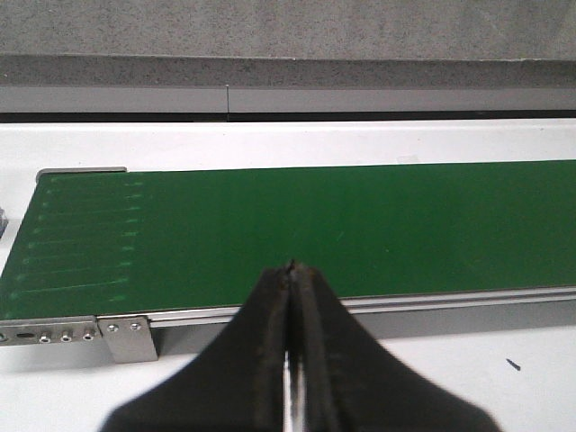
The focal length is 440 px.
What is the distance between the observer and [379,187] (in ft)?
1.387

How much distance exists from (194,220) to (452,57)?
389mm

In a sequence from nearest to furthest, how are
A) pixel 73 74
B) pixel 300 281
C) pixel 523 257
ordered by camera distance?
pixel 300 281, pixel 523 257, pixel 73 74

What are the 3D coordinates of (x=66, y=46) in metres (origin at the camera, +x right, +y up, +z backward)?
(-0.253, 0.170, -0.507)

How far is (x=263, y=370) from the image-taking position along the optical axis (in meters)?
0.071

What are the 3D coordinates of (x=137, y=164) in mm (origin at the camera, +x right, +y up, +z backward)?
(-177, 37, -518)

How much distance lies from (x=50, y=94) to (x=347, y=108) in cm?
37.5

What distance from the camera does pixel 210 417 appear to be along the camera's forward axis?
5.9 centimetres

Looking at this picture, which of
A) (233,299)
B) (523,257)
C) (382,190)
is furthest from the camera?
(382,190)

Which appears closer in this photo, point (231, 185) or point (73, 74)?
point (231, 185)

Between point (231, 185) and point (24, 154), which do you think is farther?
point (24, 154)

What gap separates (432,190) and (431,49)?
0.771 feet

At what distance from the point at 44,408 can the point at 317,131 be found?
0.416 meters

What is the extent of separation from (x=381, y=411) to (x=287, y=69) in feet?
1.679

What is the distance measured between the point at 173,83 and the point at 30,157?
0.185 m

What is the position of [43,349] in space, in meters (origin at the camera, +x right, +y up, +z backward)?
(-0.199, -0.125, -0.362)

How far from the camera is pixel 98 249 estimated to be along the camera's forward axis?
35.2 cm

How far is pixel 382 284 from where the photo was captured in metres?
0.347

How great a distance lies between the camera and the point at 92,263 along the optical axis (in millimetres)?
343

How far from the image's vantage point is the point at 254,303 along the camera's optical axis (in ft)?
0.314

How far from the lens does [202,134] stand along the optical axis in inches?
22.30

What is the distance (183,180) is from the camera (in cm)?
41.2
